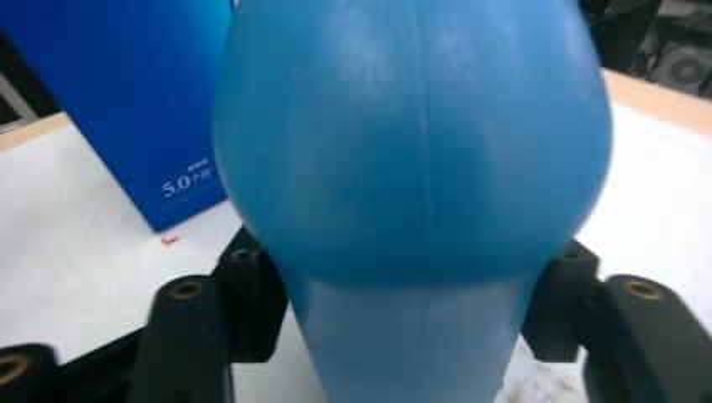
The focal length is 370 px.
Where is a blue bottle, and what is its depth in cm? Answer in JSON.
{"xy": [412, 118], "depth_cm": 4.6}
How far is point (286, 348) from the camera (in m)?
0.186
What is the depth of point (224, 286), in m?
0.074
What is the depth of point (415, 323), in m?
0.062
